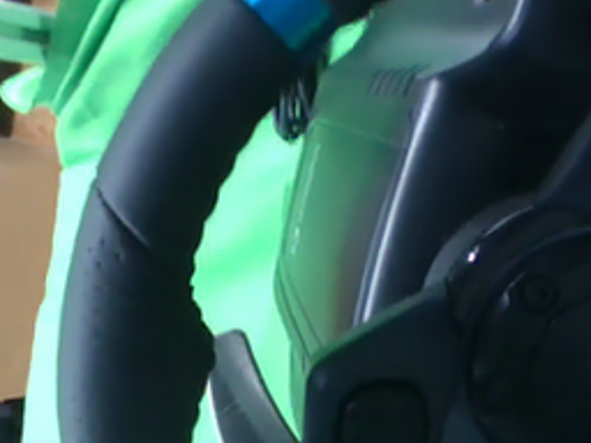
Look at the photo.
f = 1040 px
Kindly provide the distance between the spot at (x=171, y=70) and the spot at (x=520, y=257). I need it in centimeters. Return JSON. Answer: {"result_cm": 10.2}
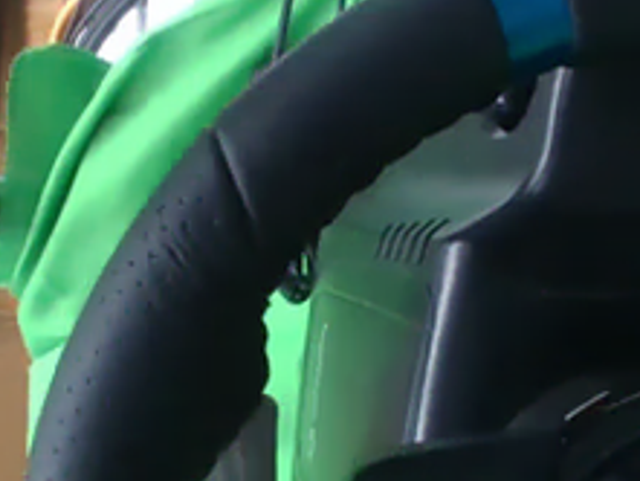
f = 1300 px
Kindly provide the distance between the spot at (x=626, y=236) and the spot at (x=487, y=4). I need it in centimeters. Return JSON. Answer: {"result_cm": 10.5}
